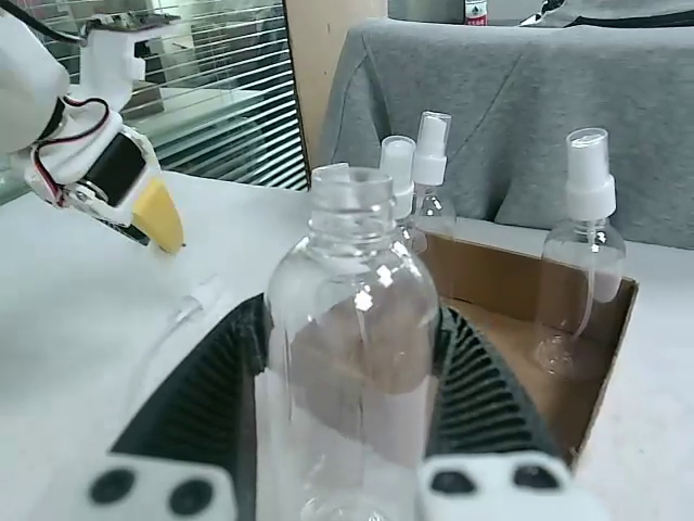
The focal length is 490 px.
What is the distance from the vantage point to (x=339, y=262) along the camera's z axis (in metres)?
0.118

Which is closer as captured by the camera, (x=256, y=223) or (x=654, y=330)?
(x=654, y=330)

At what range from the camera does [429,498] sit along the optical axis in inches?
2.86

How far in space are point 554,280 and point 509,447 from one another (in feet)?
0.731

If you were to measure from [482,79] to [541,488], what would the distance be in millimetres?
379

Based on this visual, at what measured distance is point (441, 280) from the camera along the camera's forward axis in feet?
1.114

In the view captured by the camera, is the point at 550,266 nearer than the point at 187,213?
Yes

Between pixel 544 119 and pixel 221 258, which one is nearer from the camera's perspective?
pixel 544 119

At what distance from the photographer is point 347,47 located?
0.467 m

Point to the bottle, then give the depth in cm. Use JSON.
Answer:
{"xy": [349, 358], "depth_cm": 12.2}

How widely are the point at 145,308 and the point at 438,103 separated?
1.046ft

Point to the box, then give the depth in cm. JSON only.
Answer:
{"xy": [504, 284], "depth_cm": 32.9}

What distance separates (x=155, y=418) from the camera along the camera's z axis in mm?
88

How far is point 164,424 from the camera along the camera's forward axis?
8.7cm

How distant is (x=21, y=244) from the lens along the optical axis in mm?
586

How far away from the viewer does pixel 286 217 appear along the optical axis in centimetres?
60.2

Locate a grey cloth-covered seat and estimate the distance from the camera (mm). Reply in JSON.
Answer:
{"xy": [521, 98], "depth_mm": 387}

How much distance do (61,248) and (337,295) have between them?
56.9 cm

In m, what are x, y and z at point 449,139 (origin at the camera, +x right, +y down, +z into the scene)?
(0.085, -0.110, 0.443)

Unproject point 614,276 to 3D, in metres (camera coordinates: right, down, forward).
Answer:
(0.139, 0.008, 0.264)
